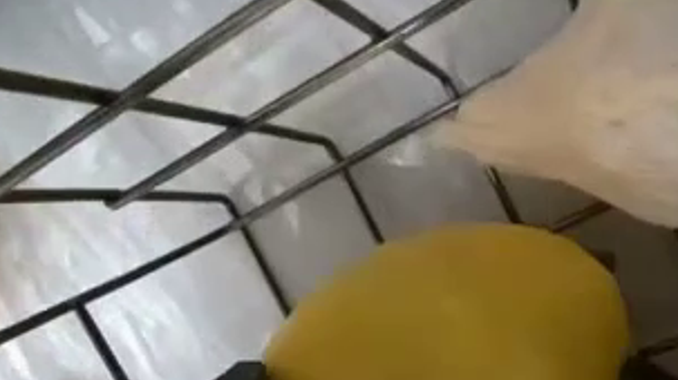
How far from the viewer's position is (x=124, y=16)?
0.142 m

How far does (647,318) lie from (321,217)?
0.207 feet

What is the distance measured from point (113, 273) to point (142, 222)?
0.013m

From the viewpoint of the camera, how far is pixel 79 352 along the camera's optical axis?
154 millimetres

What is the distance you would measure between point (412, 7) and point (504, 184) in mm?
35

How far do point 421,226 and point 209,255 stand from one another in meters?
0.043

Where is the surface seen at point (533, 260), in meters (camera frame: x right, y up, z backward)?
(0.029, -0.010, -0.105)

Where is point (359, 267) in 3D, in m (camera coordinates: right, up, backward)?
(0.003, -0.012, -0.110)

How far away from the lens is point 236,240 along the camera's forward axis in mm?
143

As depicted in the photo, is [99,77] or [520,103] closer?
[520,103]

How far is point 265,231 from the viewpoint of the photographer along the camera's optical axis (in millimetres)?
141

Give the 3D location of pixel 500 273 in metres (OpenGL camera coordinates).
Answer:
(0.023, -0.012, -0.103)

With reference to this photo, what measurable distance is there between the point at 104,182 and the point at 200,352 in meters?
0.039

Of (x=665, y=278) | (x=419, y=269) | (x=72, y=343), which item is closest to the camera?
(x=419, y=269)

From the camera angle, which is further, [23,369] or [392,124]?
[23,369]

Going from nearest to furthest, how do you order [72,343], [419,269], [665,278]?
[419,269], [665,278], [72,343]

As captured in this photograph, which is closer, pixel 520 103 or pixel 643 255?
pixel 520 103

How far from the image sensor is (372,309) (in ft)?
0.337

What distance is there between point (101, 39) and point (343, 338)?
7.9 centimetres

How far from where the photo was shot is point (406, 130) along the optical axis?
0.435 ft

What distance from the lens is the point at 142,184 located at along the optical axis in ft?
0.442

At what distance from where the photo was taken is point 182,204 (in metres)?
0.144

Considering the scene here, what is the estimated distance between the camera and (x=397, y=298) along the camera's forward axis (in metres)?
0.102
